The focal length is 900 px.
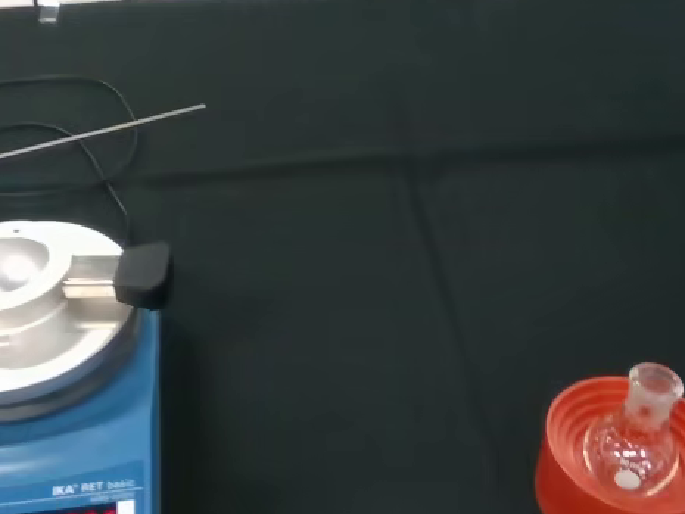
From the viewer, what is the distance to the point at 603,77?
0.878 meters

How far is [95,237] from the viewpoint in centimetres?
57.1

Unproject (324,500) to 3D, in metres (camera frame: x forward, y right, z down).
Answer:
(0.535, -0.011, 0.143)

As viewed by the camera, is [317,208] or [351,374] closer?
[351,374]

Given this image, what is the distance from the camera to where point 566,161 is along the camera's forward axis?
778 millimetres

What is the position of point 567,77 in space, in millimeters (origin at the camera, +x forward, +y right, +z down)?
(878, 216, -173)

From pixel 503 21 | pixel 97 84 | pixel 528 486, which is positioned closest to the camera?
pixel 528 486

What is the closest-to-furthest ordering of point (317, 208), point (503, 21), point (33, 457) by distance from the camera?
point (33, 457) → point (317, 208) → point (503, 21)

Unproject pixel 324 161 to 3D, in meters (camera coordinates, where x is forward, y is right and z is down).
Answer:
(0.780, -0.015, -0.084)

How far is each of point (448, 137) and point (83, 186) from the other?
0.322 metres

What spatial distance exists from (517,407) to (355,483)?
120mm

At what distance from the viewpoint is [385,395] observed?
0.592 meters

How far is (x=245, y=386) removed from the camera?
59.6cm

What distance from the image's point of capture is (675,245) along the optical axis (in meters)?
0.700

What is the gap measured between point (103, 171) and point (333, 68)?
0.260 meters

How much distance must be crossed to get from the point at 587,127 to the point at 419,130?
0.148 meters

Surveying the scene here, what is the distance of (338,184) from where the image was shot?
75.4 centimetres

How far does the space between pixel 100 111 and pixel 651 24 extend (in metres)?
0.568

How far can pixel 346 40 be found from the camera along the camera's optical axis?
0.935 metres

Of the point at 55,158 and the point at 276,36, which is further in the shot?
the point at 276,36

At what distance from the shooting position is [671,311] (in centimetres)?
64.9

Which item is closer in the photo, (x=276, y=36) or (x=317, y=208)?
(x=317, y=208)

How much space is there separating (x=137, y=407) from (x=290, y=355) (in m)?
0.132
